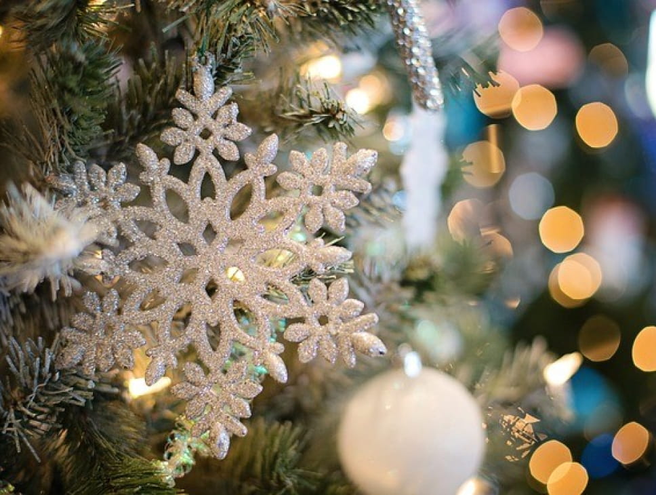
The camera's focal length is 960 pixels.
Operator: Could you tell me whether the white ball ornament @ (411, 434) would fit into a gap 29 mm wide? True or false?
Robot: false
Operator: To grasp the smaller snowflake ornament @ (223, 264), what opening width is needed?
Robot: roughly 115 mm
Operator: Find the distance between the smaller snowflake ornament @ (223, 264) and the camera.
Robot: roughly 337 mm
